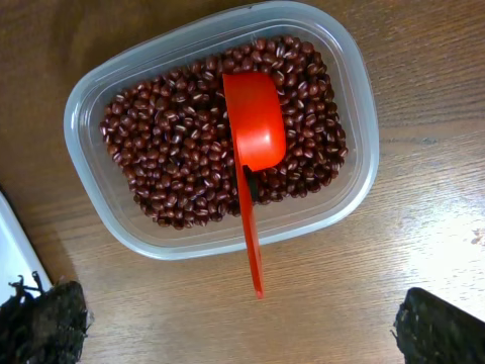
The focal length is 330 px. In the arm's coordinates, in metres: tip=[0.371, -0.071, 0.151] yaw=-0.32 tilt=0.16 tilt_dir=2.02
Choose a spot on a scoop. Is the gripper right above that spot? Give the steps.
Scoop: pixel (251, 90)
Spot straight below the gripper: (268, 182)
Gap right in the picture ≈ -0.010 m
Gap up in the picture ≈ 0.055 m
Picture right, in the arm's axes = (cos(yaw), sin(yaw)) = (cos(-0.32), sin(-0.32)) = (0.949, -0.315)
Picture up, in the arm's axes = (-sin(yaw), cos(yaw)) = (0.315, 0.949)
Move = gap right * picture right + gap up * picture up = -0.010 * (0.949, -0.315) + 0.055 * (0.315, 0.949) = (0.008, 0.055) m
Target = tip + move = (0.371, -0.071) + (0.008, 0.055) = (0.379, -0.016) m
Length of the move = sqrt(0.008^2 + 0.055^2) = 0.056 m
Lined up (within 0.02 m)? 0.056 >= 0.02, so no
